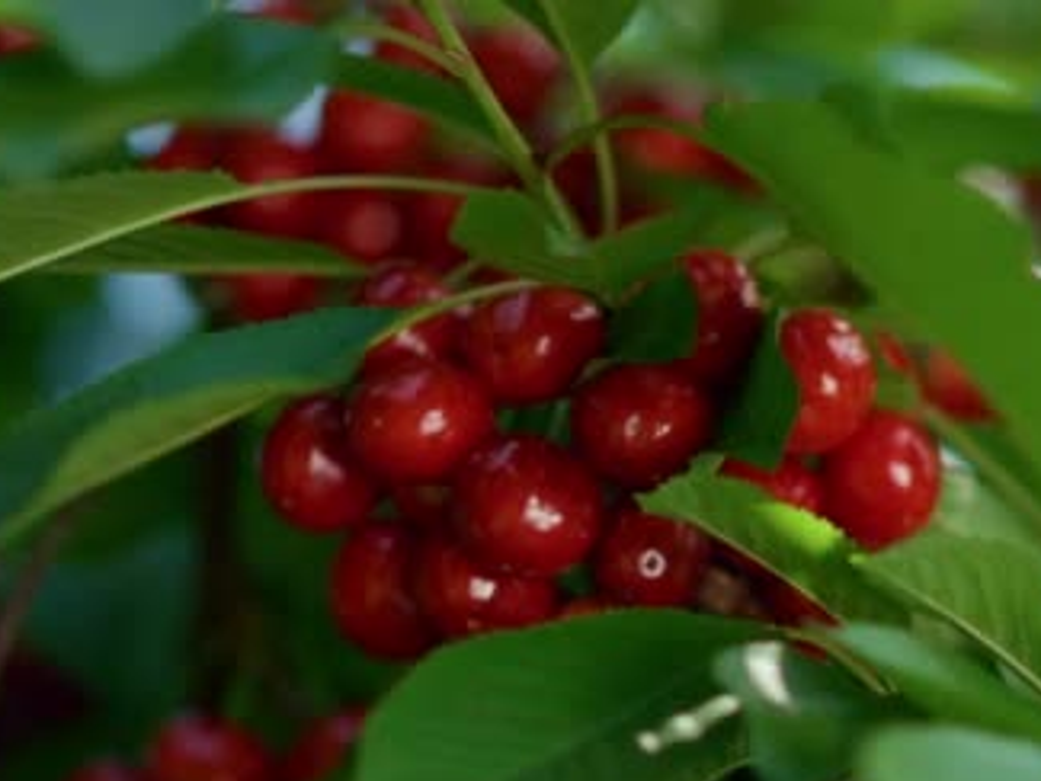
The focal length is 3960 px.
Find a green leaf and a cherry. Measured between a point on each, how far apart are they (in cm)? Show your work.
Green leaf: pixel (136, 424), depth ~ 51.5 cm
Cherry: pixel (526, 507), depth ~ 55.6 cm
Gap across the image ~ 4.9 cm
Depth gap = 55.6 - 51.5 = 4.1 cm
Total distance = sqrt(gap across the image**2 + depth gap**2) = sqrt(4.9**2 + 4.1**2) = 6.4 cm
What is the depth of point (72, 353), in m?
0.81
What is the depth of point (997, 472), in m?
0.62
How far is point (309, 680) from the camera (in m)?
0.79
